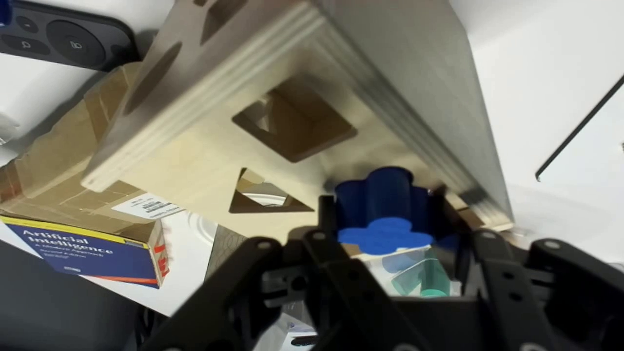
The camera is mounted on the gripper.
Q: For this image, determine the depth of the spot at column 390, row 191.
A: 14.2 centimeters
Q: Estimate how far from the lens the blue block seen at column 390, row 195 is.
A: 14.2 centimeters
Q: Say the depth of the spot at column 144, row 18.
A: 24.6 centimeters
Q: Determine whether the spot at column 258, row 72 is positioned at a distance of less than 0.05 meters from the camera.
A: no
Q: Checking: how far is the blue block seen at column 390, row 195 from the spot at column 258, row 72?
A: 7.1 centimeters
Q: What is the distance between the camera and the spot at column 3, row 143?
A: 35.4 centimeters
